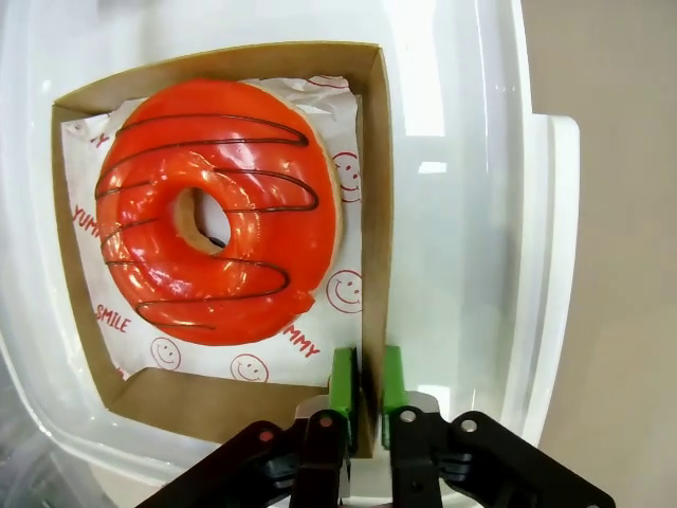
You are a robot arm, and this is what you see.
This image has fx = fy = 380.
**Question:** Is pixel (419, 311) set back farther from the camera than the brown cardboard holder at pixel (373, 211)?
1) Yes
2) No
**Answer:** 1) Yes

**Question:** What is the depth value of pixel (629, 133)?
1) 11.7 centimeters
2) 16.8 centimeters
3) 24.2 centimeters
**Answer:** 1) 11.7 centimeters

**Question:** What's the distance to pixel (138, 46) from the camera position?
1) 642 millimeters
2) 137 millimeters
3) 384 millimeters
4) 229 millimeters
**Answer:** 2) 137 millimeters

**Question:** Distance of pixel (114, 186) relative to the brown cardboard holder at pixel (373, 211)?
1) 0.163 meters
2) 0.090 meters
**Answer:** 2) 0.090 meters

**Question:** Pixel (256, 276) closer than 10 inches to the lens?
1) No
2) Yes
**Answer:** 2) Yes

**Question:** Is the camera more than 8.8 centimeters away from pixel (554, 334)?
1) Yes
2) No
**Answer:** 1) Yes

